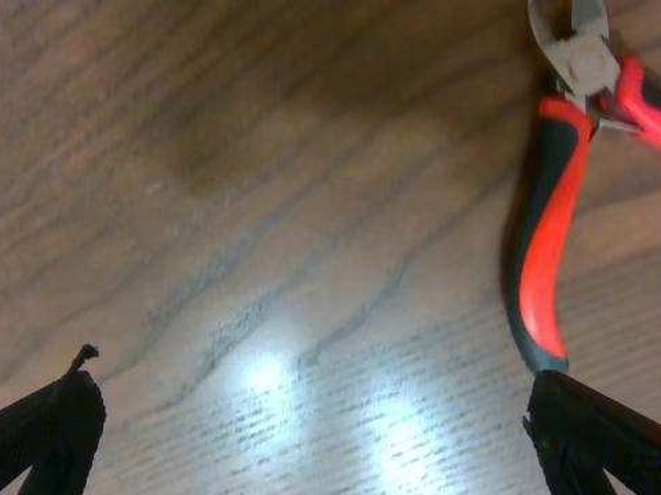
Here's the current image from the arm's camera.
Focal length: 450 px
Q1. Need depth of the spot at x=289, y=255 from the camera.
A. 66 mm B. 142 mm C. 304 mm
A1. B.

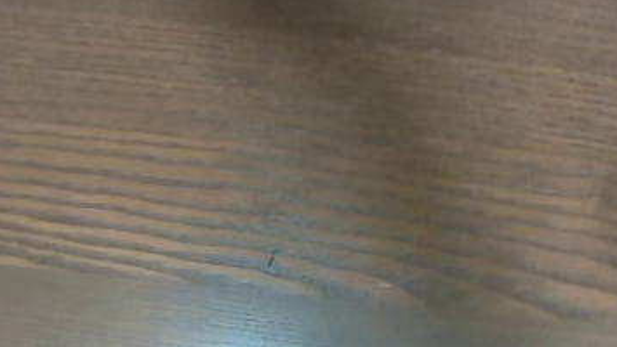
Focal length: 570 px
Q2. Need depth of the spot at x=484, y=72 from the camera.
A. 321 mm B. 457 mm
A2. A.

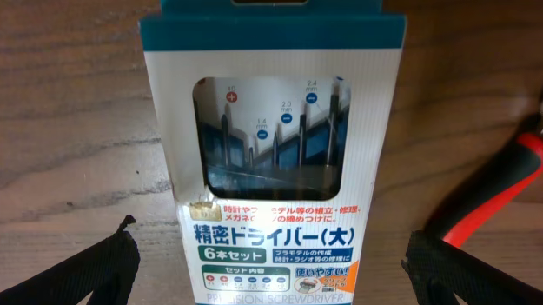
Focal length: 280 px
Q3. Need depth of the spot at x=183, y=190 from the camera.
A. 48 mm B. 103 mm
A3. B.

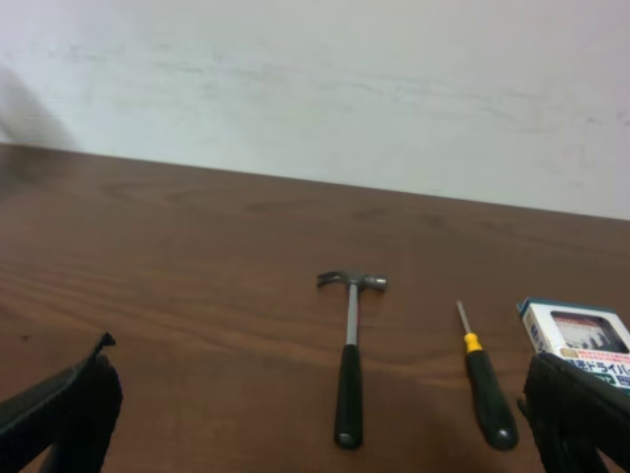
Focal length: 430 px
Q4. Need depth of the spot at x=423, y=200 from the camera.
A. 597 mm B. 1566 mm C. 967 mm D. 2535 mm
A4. A.

